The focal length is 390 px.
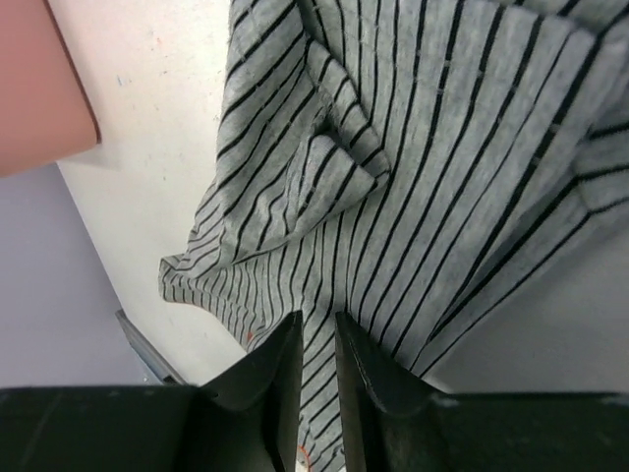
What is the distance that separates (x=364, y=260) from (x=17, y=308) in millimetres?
643

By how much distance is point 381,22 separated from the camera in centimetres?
7.9

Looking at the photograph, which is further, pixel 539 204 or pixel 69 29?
pixel 69 29

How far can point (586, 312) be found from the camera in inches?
3.42

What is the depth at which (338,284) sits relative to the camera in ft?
0.434

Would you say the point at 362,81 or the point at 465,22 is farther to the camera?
the point at 362,81

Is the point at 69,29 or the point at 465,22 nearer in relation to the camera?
the point at 465,22

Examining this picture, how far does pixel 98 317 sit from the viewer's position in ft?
2.120

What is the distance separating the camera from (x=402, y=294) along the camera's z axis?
4.43 inches

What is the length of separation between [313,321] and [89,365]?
671 mm

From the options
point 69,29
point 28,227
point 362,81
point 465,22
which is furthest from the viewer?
point 28,227

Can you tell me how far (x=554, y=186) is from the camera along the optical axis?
73mm

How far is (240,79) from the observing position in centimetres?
8.8

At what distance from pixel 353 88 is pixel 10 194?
23.55 inches

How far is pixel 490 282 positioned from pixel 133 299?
1.770 ft

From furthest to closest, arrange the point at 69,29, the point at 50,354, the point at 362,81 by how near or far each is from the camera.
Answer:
the point at 50,354, the point at 69,29, the point at 362,81

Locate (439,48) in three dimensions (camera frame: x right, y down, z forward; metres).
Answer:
(0.023, -0.038, 0.075)

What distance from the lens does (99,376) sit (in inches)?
26.73

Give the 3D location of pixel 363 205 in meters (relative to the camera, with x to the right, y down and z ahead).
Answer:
(0.011, -0.010, 0.109)

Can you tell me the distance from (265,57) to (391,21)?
28mm

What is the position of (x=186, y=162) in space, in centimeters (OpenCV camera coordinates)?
(-7.4, -4.3, 21.0)

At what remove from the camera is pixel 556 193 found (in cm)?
7.3

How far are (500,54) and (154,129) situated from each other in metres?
0.201
